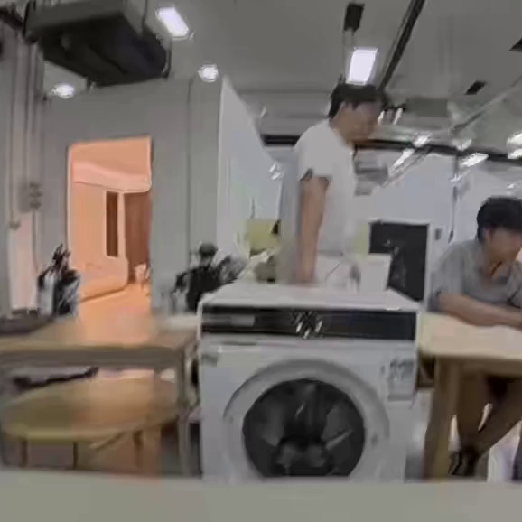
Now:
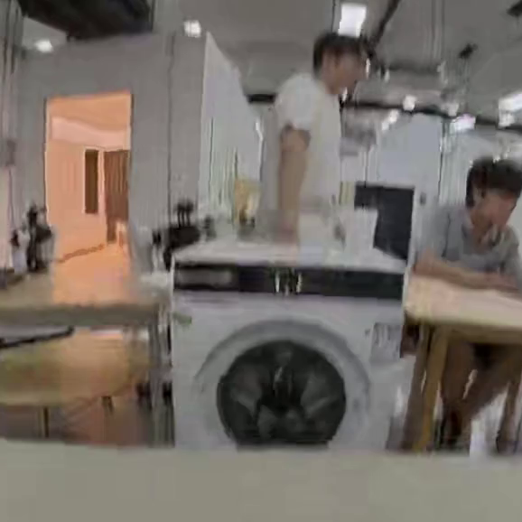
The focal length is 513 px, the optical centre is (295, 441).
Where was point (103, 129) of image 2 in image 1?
[123, 172]
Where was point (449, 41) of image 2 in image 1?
[457, 78]
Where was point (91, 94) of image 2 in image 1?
[112, 138]
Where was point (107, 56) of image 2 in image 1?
[126, 101]
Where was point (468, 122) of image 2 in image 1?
[479, 157]
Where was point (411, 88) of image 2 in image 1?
[422, 126]
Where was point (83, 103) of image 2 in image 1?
[104, 147]
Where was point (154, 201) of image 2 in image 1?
[174, 243]
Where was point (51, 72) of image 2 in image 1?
[72, 117]
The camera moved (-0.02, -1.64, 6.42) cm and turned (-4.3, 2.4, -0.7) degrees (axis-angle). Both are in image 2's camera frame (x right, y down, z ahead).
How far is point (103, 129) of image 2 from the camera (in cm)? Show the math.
Same point in image 1: (123, 172)
Lens distortion: too large to triangulate
Depth by eye ≈ 520.7 cm
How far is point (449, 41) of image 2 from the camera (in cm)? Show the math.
Same point in image 1: (457, 78)
Lens distortion: too large to triangulate
Depth by eye ≈ 621.9 cm
